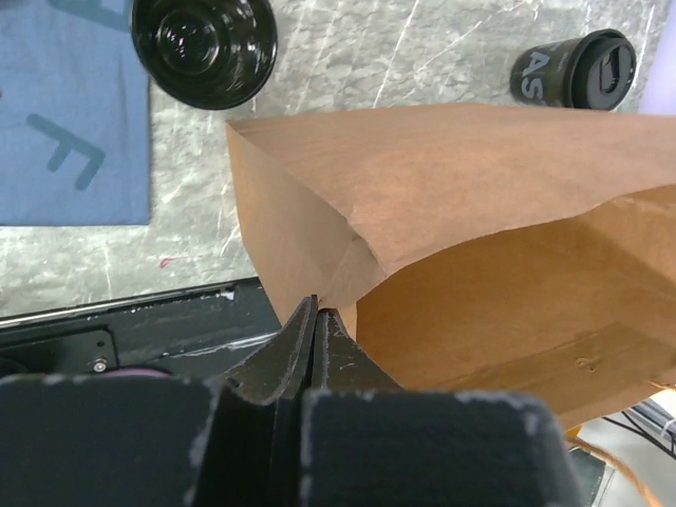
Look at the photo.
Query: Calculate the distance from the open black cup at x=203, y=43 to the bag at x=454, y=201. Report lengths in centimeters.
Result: 28.4 centimeters
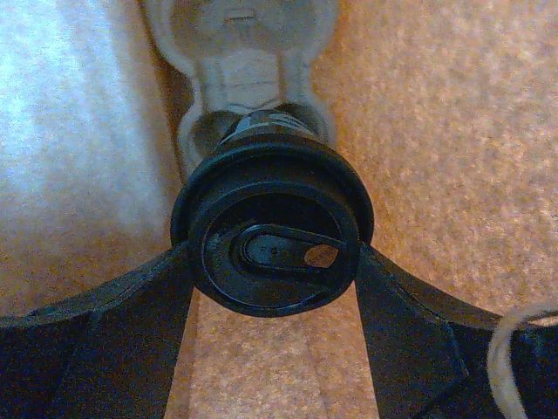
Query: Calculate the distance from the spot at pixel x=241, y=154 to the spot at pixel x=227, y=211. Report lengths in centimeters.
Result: 2.2 centimeters
